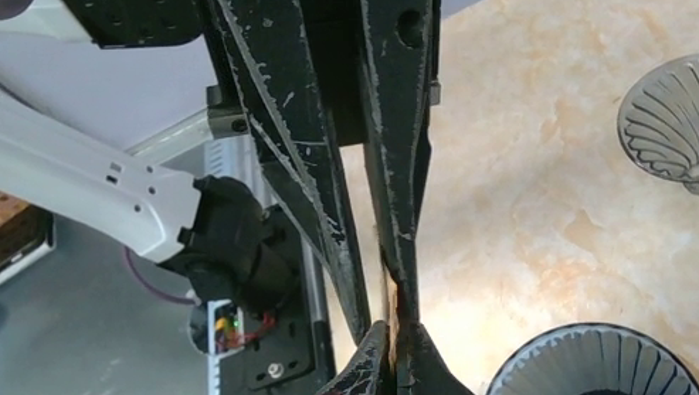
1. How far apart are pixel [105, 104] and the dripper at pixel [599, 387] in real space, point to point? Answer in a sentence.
The 3D distance between pixel [105, 104] and the dripper at pixel [599, 387] comes to 71.2 centimetres.
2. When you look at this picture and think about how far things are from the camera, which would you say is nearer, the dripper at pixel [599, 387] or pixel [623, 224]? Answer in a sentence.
Weighing the dripper at pixel [599, 387] against pixel [623, 224] for camera distance, the nearer is the dripper at pixel [599, 387].
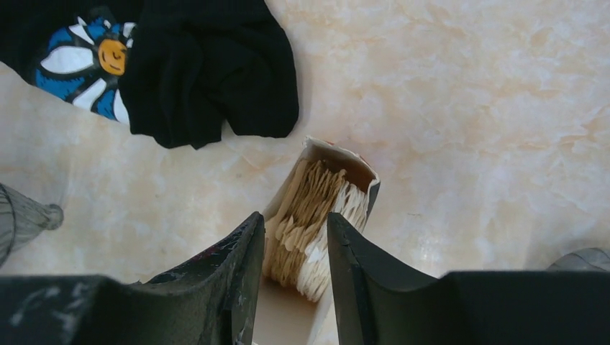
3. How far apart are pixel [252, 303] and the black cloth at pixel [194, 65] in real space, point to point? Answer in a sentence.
The 3D distance between pixel [252, 303] and the black cloth at pixel [194, 65] comes to 23.5 centimetres.
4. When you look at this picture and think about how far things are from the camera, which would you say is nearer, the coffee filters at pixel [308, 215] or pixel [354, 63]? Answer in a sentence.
Weighing the coffee filters at pixel [308, 215] against pixel [354, 63] for camera distance, the nearer is the coffee filters at pixel [308, 215].
